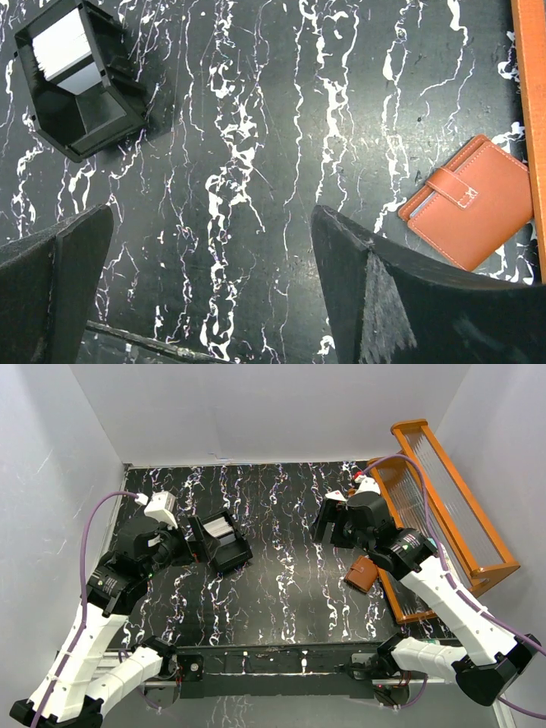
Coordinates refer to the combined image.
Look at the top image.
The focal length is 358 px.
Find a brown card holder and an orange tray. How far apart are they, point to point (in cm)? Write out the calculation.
Brown card holder: pixel (475, 203), depth ~ 31.4 cm
Orange tray: pixel (535, 117), depth ~ 29.6 cm
Difference in the image plane ~ 8.4 cm
Depth difference = 31.4 - 29.6 = 1.8 cm
Distance = sqrt(difference in the image plane**2 + depth difference**2) = sqrt(8.4**2 + 1.8**2) = 8.6 cm
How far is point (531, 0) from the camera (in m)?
0.30
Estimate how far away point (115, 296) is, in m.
0.47
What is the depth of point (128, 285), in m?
0.47
